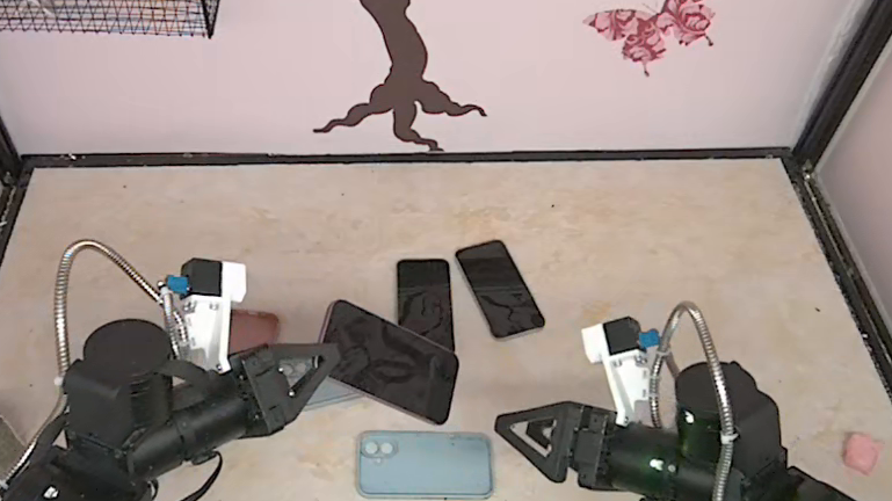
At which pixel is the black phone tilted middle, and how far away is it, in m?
(495, 281), 1.083 m
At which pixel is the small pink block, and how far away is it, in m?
(858, 450), 0.927 m
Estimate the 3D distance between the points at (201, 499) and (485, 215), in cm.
63.1
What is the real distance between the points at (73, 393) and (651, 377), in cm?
46.4
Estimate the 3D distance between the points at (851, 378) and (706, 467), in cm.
50.2
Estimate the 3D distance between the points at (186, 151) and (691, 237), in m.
0.74
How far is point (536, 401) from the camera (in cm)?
98.8
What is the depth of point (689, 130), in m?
1.26
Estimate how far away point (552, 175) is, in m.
1.22
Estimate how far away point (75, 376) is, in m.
0.54
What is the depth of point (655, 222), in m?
1.16
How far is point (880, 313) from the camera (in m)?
1.12
